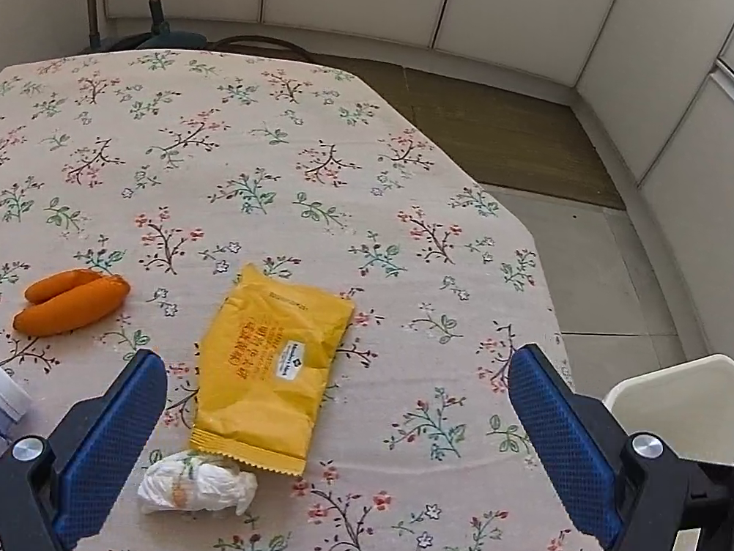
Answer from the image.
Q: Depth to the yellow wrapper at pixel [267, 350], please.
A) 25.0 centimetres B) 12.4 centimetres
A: A)
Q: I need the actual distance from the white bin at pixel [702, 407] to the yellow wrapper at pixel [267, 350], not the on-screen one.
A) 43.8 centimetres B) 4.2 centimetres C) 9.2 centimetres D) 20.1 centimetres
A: A)
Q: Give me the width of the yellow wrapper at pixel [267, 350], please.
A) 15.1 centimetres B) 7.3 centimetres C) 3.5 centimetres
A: B)
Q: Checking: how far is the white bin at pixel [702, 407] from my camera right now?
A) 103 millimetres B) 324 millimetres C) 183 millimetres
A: B)
